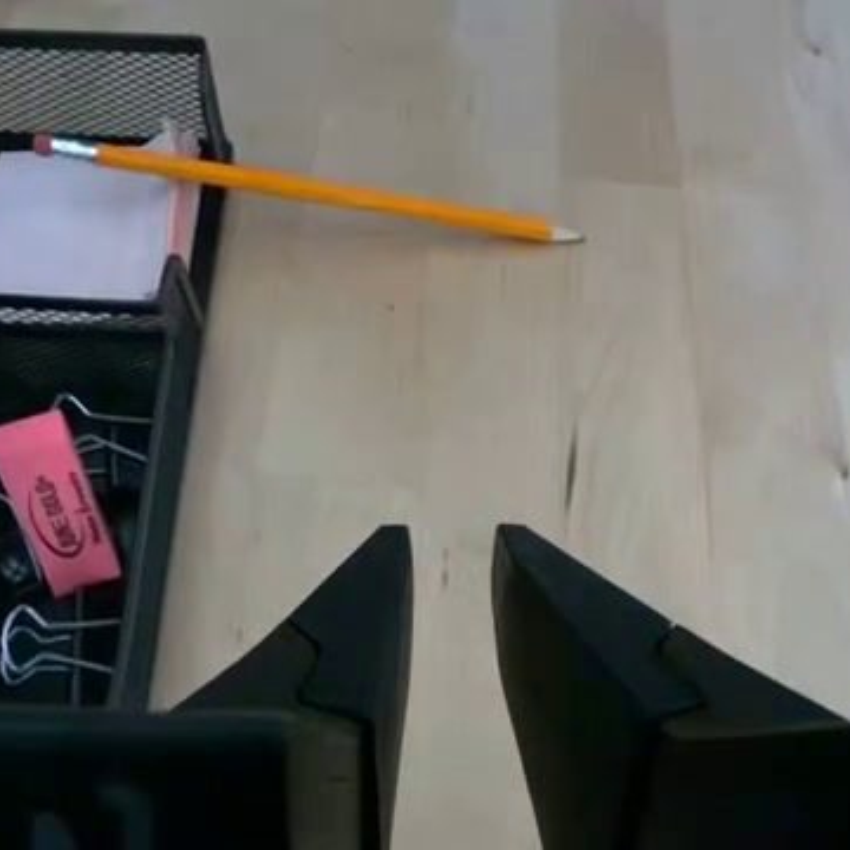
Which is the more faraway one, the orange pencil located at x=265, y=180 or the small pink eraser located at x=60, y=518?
the orange pencil
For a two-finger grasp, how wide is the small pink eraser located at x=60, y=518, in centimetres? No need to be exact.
roughly 2 cm
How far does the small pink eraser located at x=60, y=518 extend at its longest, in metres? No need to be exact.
roughly 0.05 m
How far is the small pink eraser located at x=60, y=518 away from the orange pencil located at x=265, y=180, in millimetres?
roughly 129 mm
